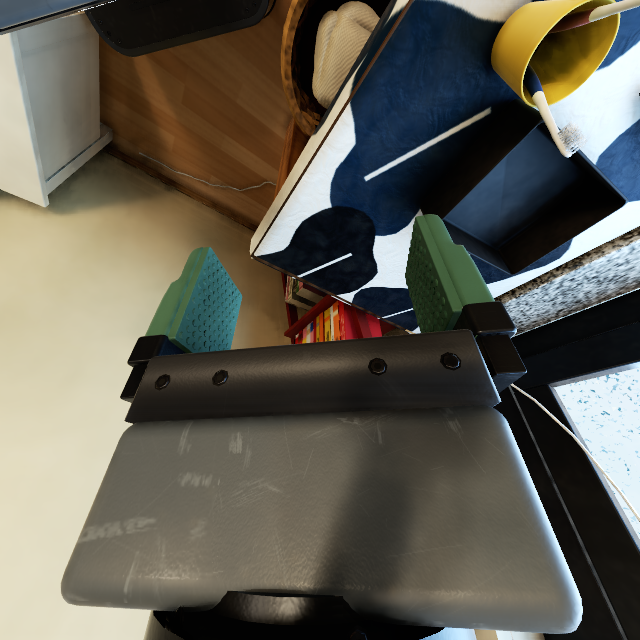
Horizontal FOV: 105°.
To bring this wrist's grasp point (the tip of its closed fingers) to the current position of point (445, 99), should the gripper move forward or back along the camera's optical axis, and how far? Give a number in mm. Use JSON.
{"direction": "forward", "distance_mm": 210}

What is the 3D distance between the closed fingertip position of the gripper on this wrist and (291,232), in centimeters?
41.5

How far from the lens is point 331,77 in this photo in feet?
1.935

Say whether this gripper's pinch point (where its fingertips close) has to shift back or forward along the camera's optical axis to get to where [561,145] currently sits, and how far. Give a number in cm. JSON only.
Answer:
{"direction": "forward", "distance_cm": 10.0}

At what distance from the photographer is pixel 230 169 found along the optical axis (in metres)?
1.115

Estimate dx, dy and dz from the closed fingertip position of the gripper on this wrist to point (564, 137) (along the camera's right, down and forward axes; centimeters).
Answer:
(23.0, -13.9, 10.0)

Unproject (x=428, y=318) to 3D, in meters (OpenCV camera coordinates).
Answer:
(0.045, -0.001, 0.101)

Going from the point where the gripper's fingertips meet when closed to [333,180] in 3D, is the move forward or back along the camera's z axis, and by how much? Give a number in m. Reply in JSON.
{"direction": "forward", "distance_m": 0.297}

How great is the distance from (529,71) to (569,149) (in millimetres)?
122

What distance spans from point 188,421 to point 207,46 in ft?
4.043

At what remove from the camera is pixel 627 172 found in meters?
0.417

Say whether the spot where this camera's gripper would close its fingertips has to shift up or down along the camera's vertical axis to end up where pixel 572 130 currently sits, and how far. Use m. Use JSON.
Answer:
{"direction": "up", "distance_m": 0.142}

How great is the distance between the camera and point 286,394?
0.063 m

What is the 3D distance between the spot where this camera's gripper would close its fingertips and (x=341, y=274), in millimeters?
493

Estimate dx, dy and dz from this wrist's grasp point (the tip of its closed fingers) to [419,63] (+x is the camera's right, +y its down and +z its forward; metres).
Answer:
(0.128, -0.293, 0.181)

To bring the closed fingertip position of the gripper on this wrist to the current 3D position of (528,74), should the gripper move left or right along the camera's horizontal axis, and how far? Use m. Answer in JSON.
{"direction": "right", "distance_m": 0.231}

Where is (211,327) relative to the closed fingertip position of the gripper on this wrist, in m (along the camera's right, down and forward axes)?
(-0.046, 0.033, -0.016)

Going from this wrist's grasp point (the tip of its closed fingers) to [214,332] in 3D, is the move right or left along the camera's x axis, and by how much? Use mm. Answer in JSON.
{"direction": "left", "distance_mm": 46}

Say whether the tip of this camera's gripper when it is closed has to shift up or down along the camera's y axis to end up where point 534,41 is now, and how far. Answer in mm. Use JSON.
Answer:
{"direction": "up", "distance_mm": 234}
